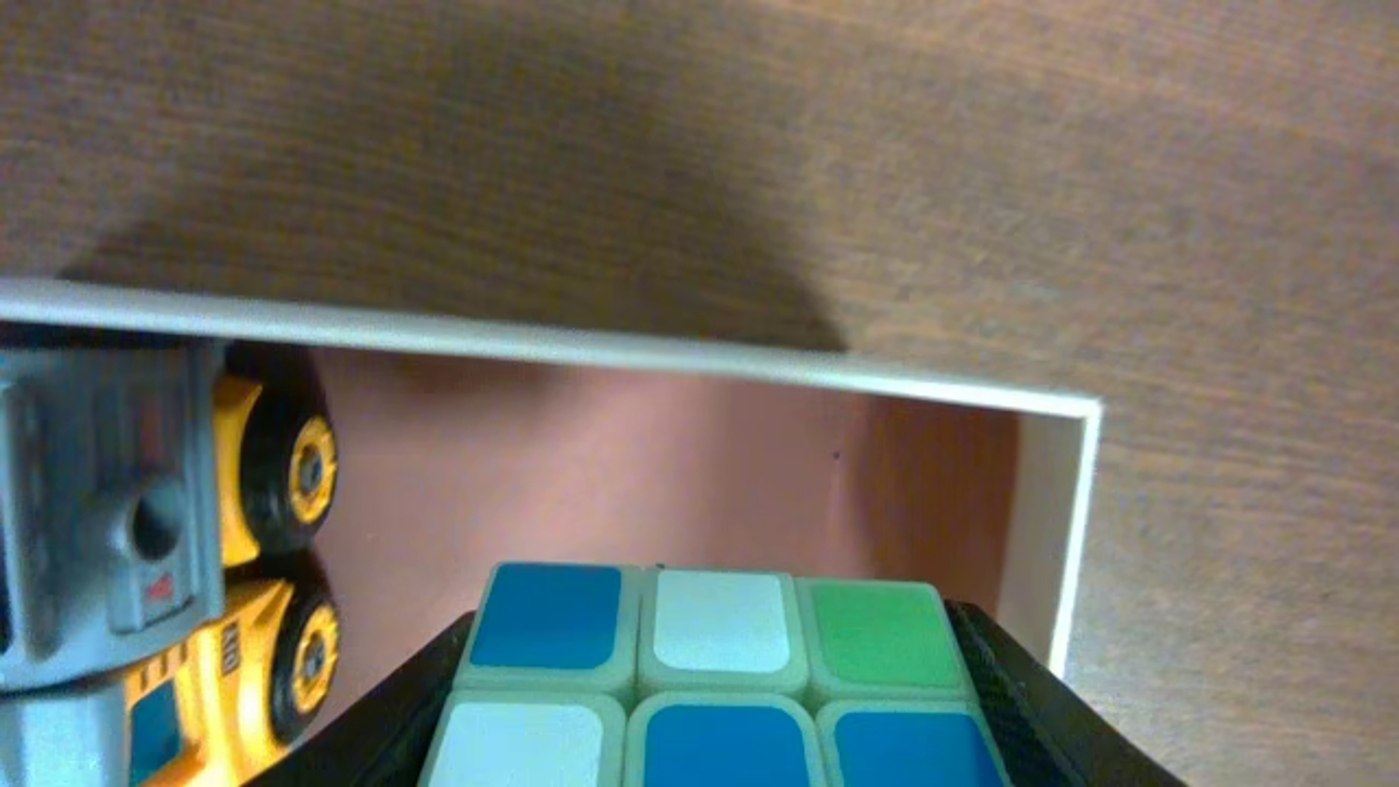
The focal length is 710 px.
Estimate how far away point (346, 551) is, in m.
0.172
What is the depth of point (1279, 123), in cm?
19.3
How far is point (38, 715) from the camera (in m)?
0.102
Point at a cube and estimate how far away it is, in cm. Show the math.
Location: (722, 615)
Opposite edges: (641, 632), (801, 632)
Size in the image = 801 - 641 = 160 px
Physical size: about 1.8 cm
Depth = focal length * physical size / size in the image = 710 * 1.8 / 160 = 8.0 cm
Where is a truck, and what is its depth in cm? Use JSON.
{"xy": [171, 460], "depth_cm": 11.1}
